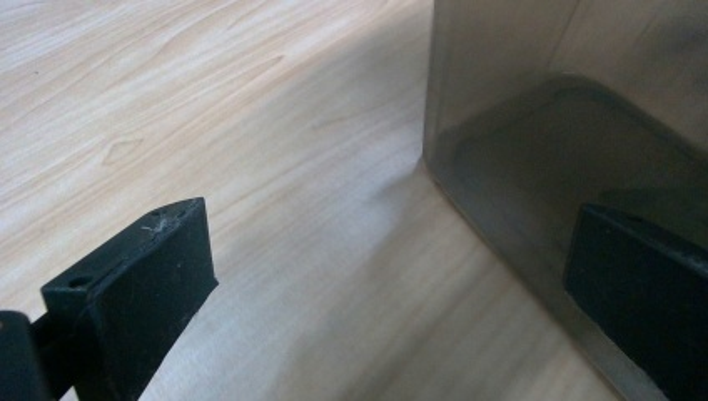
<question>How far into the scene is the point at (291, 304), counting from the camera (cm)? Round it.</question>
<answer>14 cm</answer>
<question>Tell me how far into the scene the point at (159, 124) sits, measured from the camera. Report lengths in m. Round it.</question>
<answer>0.19 m</answer>
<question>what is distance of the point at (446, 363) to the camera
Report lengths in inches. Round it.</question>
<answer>5 in</answer>
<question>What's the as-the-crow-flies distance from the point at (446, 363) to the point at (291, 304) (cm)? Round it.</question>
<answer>6 cm</answer>
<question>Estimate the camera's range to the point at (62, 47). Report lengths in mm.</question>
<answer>223 mm</answer>
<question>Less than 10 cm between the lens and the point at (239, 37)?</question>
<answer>no</answer>
